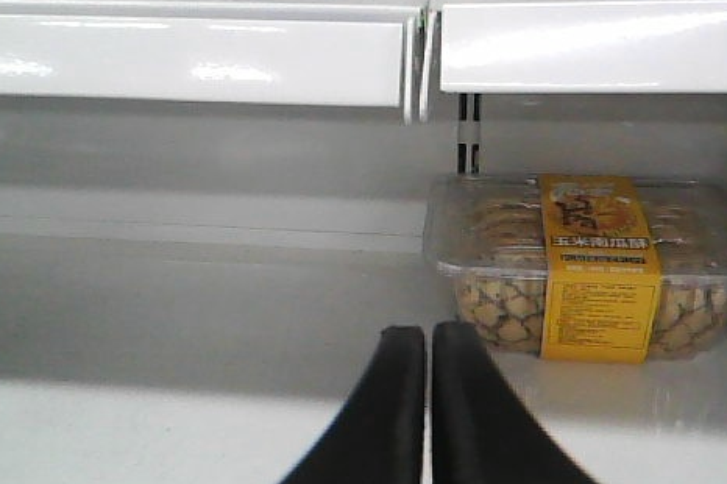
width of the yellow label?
7.4cm
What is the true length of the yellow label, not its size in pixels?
15.0cm
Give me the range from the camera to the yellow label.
51.6cm
